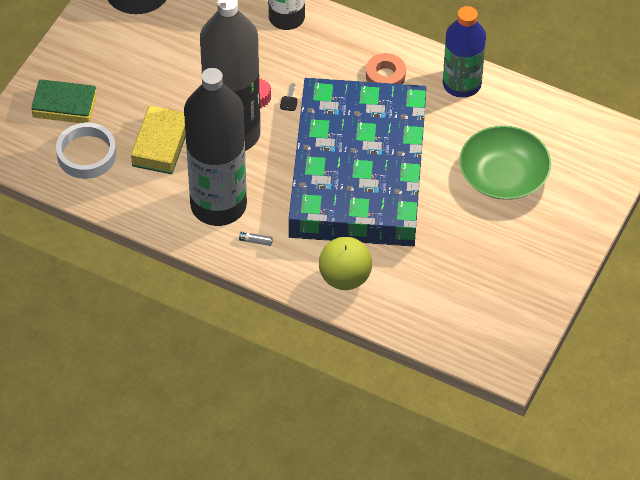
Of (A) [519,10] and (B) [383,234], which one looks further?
(A) [519,10]

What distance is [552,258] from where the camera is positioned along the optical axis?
12.250ft

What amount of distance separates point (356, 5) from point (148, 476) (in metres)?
1.181

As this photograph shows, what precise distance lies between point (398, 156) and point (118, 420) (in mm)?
962

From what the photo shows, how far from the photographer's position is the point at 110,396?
4502 millimetres

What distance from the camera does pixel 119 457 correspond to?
14.525 ft

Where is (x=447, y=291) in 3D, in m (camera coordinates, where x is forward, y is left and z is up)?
(3.698, -0.193, -0.078)

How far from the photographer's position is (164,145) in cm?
381.7

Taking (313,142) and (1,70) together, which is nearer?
(313,142)

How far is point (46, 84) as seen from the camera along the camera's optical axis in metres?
3.894

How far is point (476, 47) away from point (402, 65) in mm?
157

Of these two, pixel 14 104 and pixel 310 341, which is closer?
pixel 14 104

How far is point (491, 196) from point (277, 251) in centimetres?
34.0

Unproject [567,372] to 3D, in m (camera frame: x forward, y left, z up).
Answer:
(4.536, -0.459, -0.246)

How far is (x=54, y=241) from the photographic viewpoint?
15.433 ft

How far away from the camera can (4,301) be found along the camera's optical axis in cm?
462.3

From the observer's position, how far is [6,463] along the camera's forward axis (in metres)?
4.419
